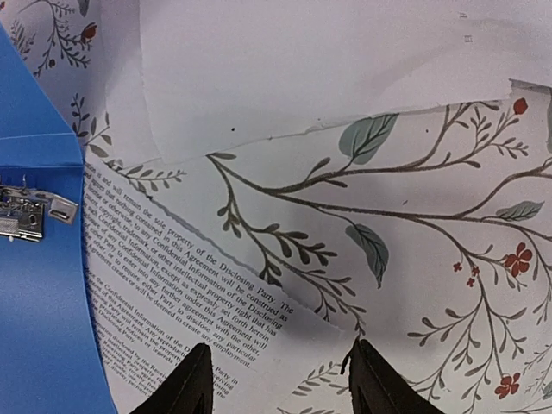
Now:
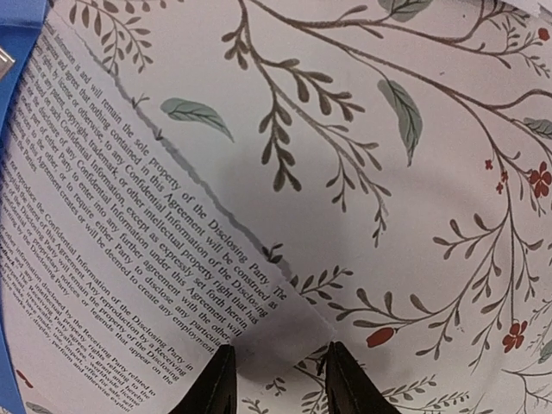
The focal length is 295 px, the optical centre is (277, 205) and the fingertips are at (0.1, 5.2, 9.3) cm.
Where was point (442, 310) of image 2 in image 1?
[425, 379]
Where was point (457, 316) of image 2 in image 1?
[441, 381]
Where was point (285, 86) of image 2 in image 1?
[272, 247]
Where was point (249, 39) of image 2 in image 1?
[238, 211]
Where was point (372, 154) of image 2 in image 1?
[346, 286]
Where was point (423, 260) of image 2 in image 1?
[400, 350]
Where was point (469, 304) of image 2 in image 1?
[451, 372]
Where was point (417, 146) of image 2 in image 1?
[384, 271]
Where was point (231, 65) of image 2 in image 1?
[229, 235]
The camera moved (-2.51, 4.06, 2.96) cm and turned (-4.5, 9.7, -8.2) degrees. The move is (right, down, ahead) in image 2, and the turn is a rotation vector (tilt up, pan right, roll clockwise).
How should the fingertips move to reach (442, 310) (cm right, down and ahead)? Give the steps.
In image 1: (425, 379)
Lens distortion: large, but it mostly cancels out here
With the camera's turn undone = (425, 379) rotated by (4.5, -9.7, 8.2) degrees = (341, 354)
Parallax in x = 341 - 442 = -101 px
Pixels from centre = 341 - 277 = 64 px
Depth = (focal length * move right - pixels from centre * move ahead) / parallax = (295 * (-2.51) - 64 * 2.96) / (-101) = (-740.45 - 189.44) / (-101) = -929.89 / (-101) = 9.2 cm
Right of the camera ≈ 6.0 cm
Down from the camera ≈ 3.8 cm
From the fingertips = (right, down, depth) - fingertips = (6.0, 3.8, 9.2) - (0.1, 5.2, 9.3) = (5.9, -1.4, -0.1) cm
If I closed now, would that point be between the fingertips? no
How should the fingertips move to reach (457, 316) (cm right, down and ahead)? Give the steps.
In image 1: (441, 381)
Lens distortion: large, but it mostly cancels out here
With the camera's turn undone = (441, 381) rotated by (4.5, -9.7, 8.2) degrees = (354, 356)
Parallax in x = 354 - 457 = -103 px
Pixels from centre = 354 - 277 = 77 px
Depth = (focal length * move right - pixels from centre * move ahead) / parallax = (295 * (-2.51) - 77 * 2.96) / (-103) = (-740.45 - 227.92) / (-103) = -968.37 / (-103) = 9.4 cm
Right of the camera ≈ 7.0 cm
Down from the camera ≈ 4.3 cm
From the fingertips = (right, down, depth) - fingertips = (7.0, 4.3, 9.4) - (0.1, 5.2, 9.3) = (6.9, -0.9, 0.1) cm
If I closed now, would that point be between the fingertips? no
